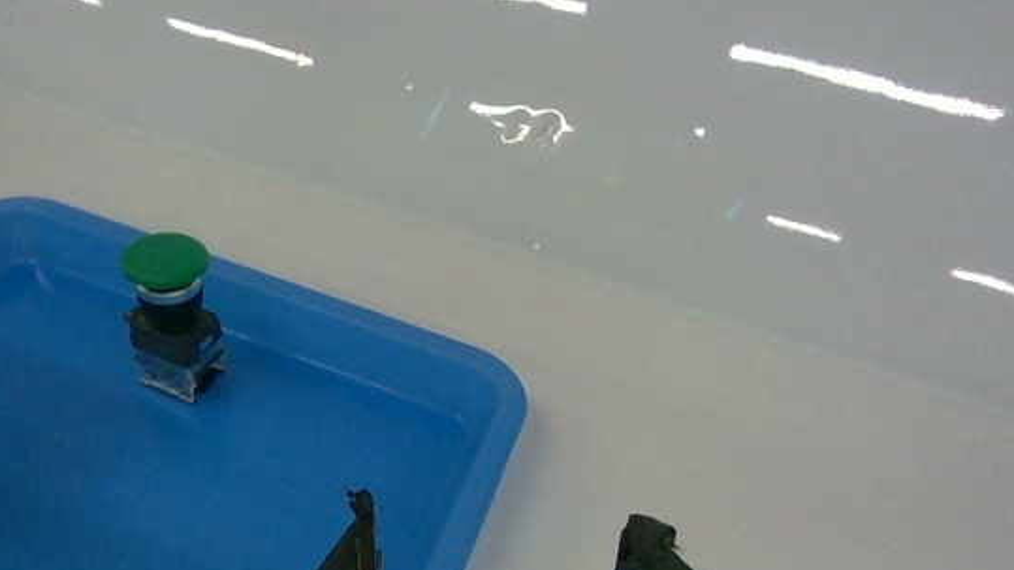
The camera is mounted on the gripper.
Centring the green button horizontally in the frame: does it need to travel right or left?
Right.
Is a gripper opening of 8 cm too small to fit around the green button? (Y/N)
N.
